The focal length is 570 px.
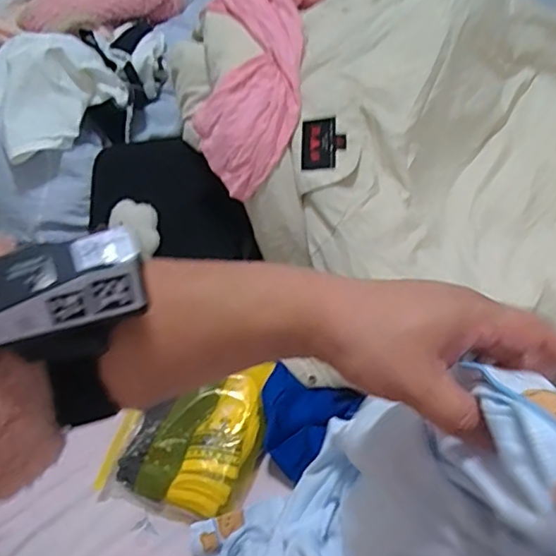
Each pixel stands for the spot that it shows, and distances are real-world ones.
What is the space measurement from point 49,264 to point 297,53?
591 mm

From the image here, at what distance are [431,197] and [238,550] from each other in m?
0.497

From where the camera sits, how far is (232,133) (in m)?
0.698

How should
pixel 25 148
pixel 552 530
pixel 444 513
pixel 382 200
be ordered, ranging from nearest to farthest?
pixel 552 530 < pixel 444 513 < pixel 382 200 < pixel 25 148

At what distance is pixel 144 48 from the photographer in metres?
0.927

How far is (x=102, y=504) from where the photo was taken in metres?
0.758

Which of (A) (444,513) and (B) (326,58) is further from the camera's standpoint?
(B) (326,58)

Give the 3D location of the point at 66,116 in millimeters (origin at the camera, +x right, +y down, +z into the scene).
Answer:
(-314, -242, 874)

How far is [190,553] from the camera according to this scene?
0.723 meters

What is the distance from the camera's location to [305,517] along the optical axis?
1.961 feet

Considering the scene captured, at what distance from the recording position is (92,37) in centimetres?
99.4

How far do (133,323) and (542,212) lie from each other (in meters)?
0.641

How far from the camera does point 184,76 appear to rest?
817mm

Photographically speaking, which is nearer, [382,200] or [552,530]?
[552,530]

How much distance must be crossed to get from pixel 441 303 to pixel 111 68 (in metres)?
0.825

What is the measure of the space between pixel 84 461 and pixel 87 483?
29 mm

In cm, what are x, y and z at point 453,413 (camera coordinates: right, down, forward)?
(8.0, 6.2, 25.3)

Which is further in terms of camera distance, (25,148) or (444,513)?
(25,148)

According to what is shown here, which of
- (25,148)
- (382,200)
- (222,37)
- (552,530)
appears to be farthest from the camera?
(25,148)

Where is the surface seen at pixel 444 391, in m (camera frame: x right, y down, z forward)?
(0.076, 0.052, 0.253)

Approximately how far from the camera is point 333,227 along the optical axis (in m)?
0.689

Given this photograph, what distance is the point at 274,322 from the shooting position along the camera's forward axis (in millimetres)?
264

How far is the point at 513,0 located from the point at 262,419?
713mm
